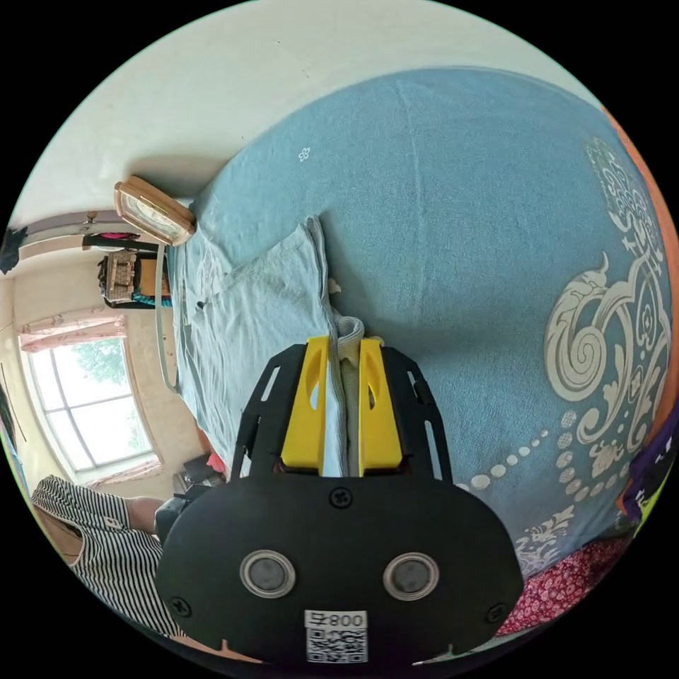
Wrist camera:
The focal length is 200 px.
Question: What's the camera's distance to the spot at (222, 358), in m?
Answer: Around 0.491 m.

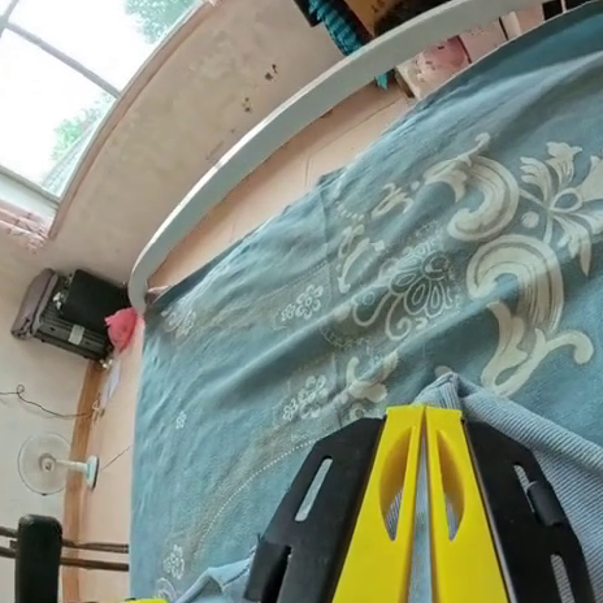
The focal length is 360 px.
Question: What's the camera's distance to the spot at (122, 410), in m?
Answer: Around 3.310 m.

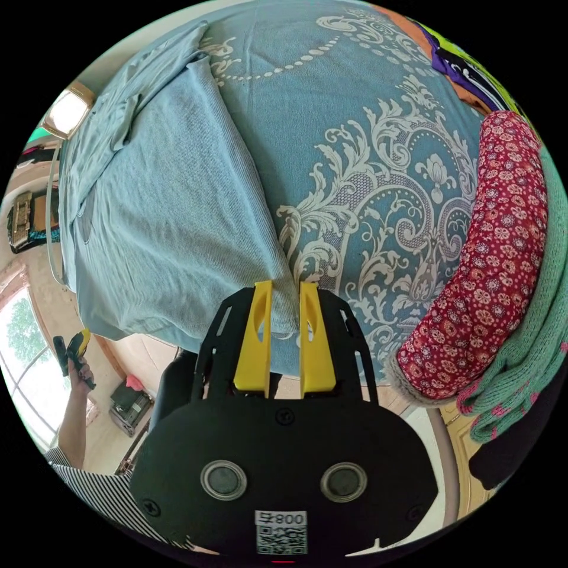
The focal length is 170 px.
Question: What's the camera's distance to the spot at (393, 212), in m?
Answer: Around 0.185 m.

